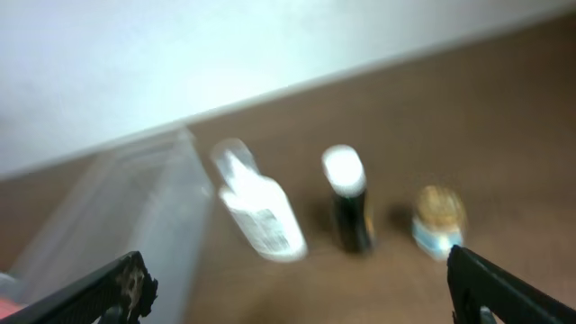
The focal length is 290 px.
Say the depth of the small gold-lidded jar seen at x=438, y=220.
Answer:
Approximately 254 millimeters.
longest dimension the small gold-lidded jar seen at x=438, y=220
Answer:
Approximately 70 millimeters.
